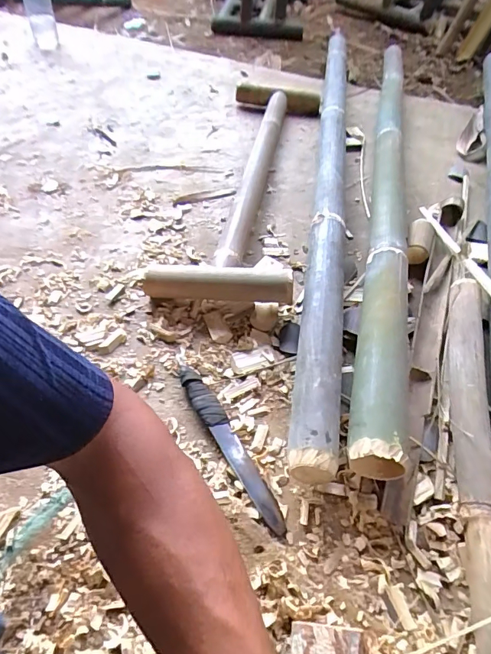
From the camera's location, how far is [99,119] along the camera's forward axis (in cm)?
108.1

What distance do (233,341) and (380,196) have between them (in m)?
0.425

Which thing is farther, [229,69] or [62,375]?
[229,69]

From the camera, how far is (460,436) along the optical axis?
55.1 cm

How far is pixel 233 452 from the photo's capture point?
1.837 feet

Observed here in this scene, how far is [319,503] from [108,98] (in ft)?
3.563

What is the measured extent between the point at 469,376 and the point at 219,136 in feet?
2.730

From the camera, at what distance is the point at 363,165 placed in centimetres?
102.5

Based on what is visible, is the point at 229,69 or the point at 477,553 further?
the point at 229,69

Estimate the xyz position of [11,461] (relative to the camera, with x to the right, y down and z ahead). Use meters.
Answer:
(-0.128, 0.073, 0.233)

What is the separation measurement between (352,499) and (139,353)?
1.215 feet

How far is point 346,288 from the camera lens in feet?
2.473

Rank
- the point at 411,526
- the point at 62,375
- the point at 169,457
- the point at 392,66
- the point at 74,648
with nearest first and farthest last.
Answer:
the point at 62,375
the point at 169,457
the point at 74,648
the point at 411,526
the point at 392,66

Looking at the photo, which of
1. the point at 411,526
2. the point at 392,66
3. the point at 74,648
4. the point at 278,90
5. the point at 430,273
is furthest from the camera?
the point at 392,66

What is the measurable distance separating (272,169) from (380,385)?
2.089ft

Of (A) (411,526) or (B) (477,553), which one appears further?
(A) (411,526)

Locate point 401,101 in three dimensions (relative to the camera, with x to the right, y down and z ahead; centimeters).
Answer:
(42.5, -61.6, 116.6)

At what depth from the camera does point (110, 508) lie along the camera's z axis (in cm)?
24.6

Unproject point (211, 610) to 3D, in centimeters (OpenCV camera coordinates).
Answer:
(-1.8, 14.8, 22.2)

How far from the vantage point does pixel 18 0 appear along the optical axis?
1413 mm

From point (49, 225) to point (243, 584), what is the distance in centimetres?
77.9

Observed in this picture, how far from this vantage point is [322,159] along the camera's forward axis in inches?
37.01

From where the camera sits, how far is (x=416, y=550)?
497 mm
